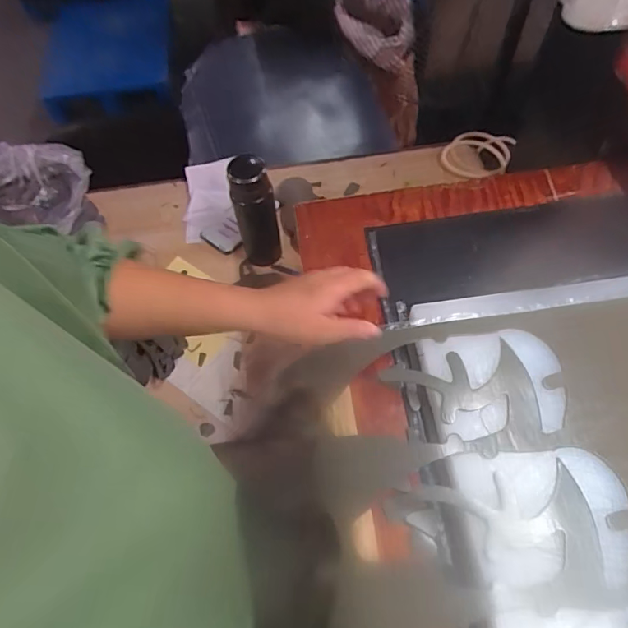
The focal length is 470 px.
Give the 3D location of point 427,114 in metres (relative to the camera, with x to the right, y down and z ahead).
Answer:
(0.316, -0.557, 1.310)

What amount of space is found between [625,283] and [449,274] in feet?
0.618

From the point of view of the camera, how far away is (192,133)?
162.2 centimetres

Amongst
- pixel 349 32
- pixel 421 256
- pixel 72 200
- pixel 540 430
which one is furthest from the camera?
pixel 349 32

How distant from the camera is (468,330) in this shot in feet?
1.642

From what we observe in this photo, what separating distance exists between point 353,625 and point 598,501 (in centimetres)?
23.8

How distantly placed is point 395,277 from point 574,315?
7.80 inches

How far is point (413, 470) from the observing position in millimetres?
437

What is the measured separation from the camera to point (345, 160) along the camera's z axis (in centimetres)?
105.7

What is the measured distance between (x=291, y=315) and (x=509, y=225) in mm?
341

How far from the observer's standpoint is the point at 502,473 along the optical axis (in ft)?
1.401

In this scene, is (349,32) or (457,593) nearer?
(457,593)

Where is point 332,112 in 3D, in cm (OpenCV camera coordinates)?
(5.8, -63.6, 147.7)

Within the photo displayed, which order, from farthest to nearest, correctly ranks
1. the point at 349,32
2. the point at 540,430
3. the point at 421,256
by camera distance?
the point at 349,32, the point at 421,256, the point at 540,430

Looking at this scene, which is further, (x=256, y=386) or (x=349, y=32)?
(x=349, y=32)

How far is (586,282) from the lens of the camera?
0.523 metres

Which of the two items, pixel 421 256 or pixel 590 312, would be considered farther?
pixel 421 256

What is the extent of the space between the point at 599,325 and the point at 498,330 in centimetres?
10.0

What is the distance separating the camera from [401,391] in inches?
19.86

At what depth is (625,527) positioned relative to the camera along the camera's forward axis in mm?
399

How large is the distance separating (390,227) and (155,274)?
1.063ft

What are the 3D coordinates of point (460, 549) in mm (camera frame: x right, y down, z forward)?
(125, 201, 400)

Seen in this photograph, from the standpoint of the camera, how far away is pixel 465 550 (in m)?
0.399
